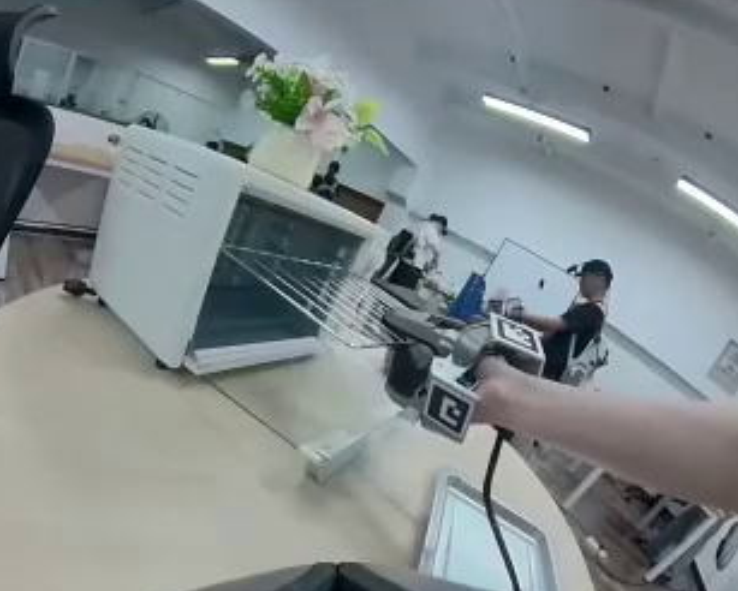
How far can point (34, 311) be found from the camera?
0.39 meters

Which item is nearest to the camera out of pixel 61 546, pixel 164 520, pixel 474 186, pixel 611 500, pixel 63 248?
pixel 61 546

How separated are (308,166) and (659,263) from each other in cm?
492.4

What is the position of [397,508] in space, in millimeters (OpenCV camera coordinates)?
(40, 258, 392)

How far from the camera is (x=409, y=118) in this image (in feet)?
16.43

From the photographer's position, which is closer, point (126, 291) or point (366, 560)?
point (366, 560)

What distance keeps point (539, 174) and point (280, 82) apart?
504.8cm

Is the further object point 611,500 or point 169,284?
point 611,500

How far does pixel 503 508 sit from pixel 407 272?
4.26m

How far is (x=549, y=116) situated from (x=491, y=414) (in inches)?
162.74

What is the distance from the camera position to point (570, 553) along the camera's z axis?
46.7 centimetres

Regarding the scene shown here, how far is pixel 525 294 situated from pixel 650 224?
180.2cm

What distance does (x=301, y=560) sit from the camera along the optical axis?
0.26m

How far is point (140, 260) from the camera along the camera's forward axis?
424mm

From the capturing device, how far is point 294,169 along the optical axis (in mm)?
554

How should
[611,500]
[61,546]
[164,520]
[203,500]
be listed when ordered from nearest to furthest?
[61,546], [164,520], [203,500], [611,500]

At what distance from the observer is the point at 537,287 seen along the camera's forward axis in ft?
14.88

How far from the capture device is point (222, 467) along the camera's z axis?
32.1 cm

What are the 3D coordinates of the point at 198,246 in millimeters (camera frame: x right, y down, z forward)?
(-184, -60, 380)

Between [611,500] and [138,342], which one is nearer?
[138,342]

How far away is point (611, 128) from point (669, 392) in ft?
10.10

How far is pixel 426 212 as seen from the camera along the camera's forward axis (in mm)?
5471

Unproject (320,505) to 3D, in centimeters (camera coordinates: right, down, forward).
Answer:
(-4.9, 22.2, 33.7)
